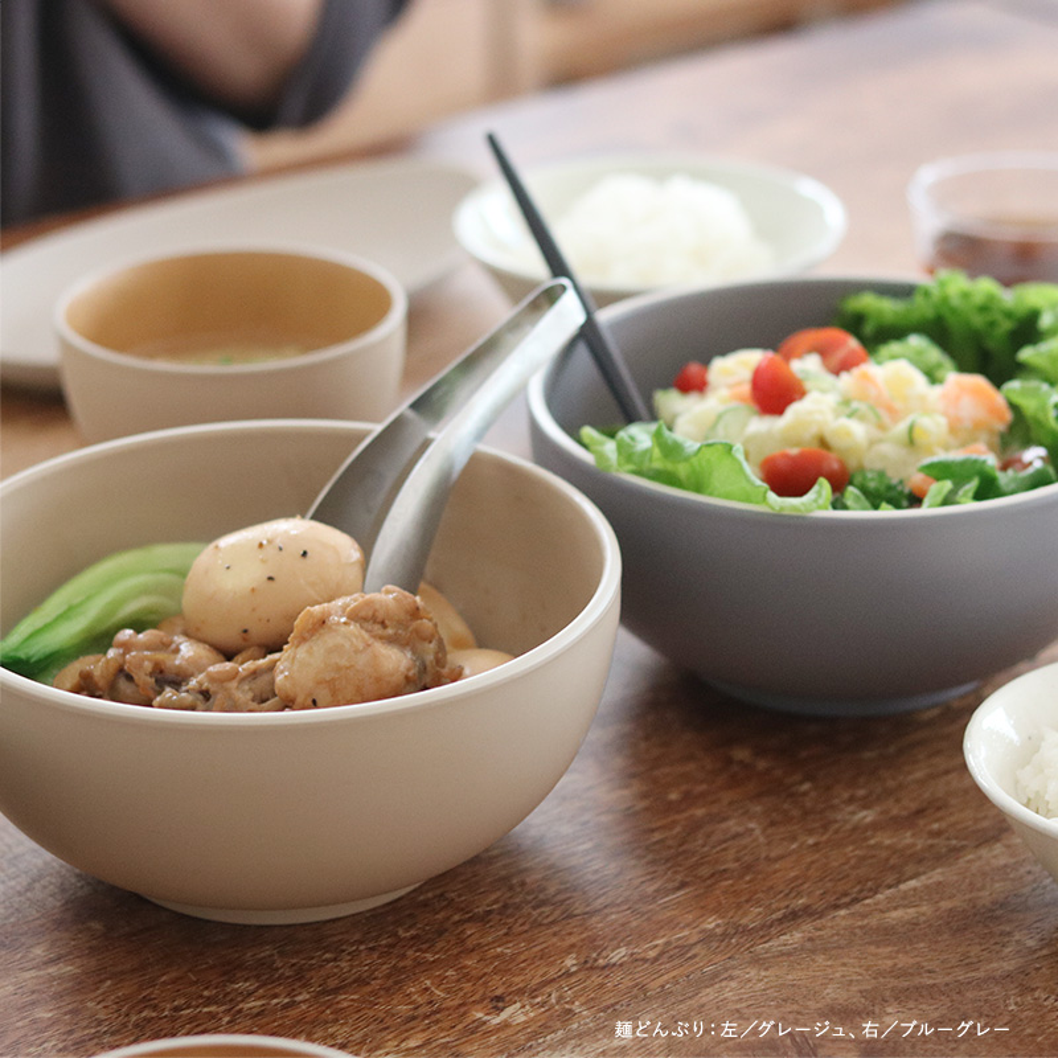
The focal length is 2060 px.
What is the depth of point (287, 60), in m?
0.987
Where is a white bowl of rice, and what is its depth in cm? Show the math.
Pixel: (655, 224)
Edges: (454, 226), (845, 218)
Size in the image = √((845 - 454)² + (226 - 218)²) = 391 px
True size ≈ 15.0 cm
Depth = focal length × true size / size in the image = 2060 × 15.0 / 391 = 79.0 cm
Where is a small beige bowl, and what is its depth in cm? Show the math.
Pixel: (232, 339)
Edges: (60, 352), (404, 328)
Size in the image = √((404 - 60)² + (352 - 328)²) = 345 px
True size ≈ 11.1 cm
Depth = focal length × true size / size in the image = 2060 × 11.1 / 345 = 66.3 cm
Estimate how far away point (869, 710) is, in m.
0.547
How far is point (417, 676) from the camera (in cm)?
48.3
